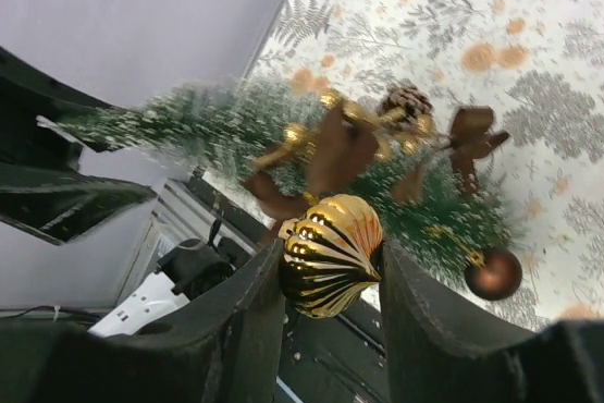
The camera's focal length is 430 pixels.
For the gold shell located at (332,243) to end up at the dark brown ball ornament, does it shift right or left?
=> right
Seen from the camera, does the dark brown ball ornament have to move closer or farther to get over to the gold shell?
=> closer
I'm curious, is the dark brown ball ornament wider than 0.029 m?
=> yes
